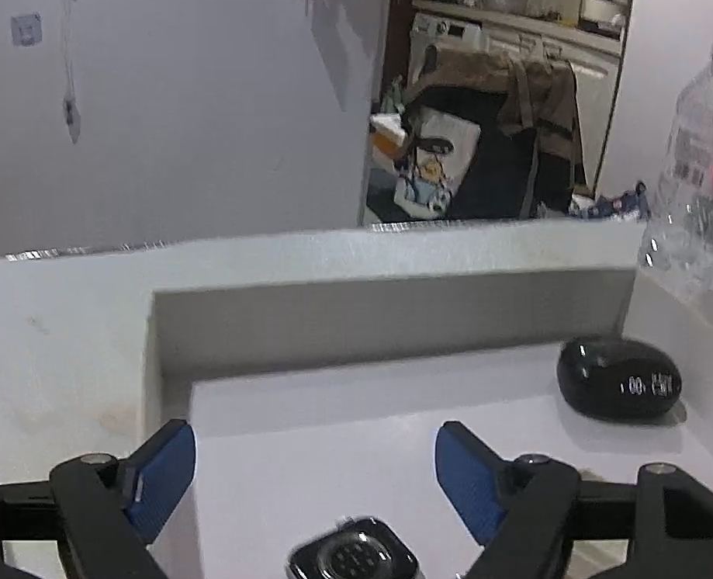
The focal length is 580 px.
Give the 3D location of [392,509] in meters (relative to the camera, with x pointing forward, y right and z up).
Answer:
(0.229, 0.016, -0.091)

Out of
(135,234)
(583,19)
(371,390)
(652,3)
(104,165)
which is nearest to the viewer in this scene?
(371,390)

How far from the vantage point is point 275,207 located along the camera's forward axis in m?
1.122

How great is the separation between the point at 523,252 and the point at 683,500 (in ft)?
1.319

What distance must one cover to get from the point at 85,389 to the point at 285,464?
4.45 inches

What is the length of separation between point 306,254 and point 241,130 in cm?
67.8

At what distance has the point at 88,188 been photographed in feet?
3.146

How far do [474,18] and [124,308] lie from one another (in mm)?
2497

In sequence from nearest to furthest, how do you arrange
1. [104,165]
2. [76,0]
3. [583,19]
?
[76,0], [104,165], [583,19]

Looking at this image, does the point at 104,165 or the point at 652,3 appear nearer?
the point at 104,165

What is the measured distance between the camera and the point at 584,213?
1638 millimetres

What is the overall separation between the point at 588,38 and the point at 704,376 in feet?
6.123

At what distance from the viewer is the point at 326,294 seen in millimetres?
293

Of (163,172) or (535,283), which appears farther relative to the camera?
(163,172)

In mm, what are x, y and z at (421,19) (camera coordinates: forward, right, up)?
(2785, 357, 1403)

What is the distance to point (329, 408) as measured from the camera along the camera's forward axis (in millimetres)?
280

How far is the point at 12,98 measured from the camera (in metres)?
0.831

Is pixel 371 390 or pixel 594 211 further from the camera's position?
pixel 594 211

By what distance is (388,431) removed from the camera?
10.65 inches

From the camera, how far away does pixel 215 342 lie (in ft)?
0.935

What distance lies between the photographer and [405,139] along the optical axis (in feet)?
3.766

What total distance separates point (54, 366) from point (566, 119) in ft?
3.956

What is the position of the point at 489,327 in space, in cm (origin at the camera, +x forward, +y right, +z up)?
(33.6, 7.9, -2.2)
